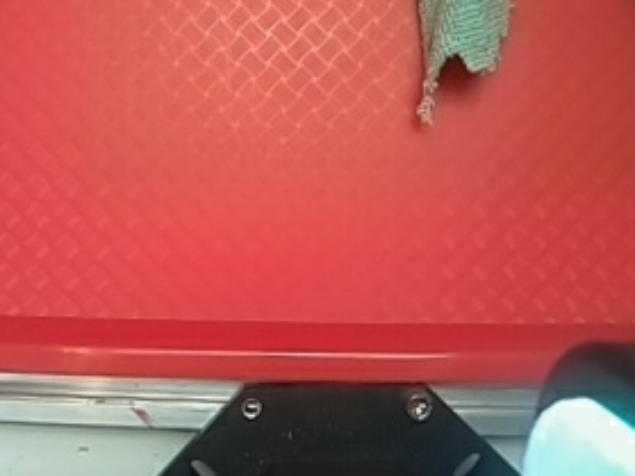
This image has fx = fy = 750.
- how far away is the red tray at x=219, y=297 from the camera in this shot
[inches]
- Approximately 10.9 inches
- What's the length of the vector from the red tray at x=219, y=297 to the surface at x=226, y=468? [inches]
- Approximately 2.3 inches
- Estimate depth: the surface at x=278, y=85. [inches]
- Approximately 10.9 inches
